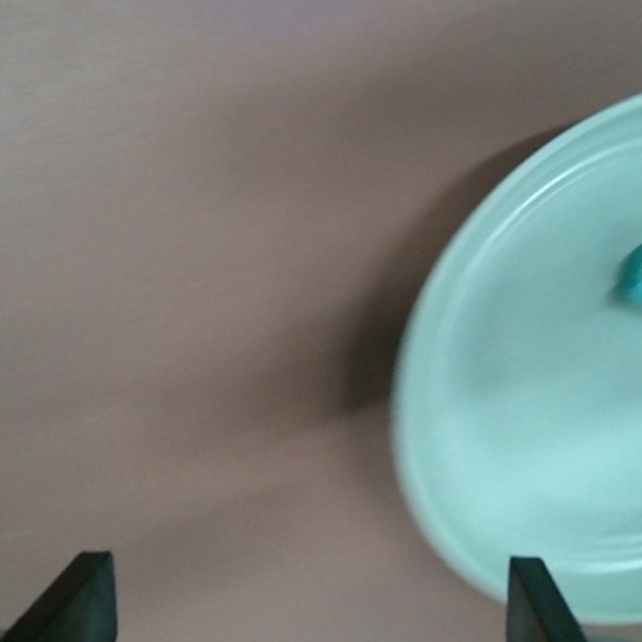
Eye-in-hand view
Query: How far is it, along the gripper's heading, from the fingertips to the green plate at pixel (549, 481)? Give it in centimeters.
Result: about 8.9 centimetres
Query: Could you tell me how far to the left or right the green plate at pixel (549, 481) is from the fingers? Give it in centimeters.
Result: right by 8.3 centimetres
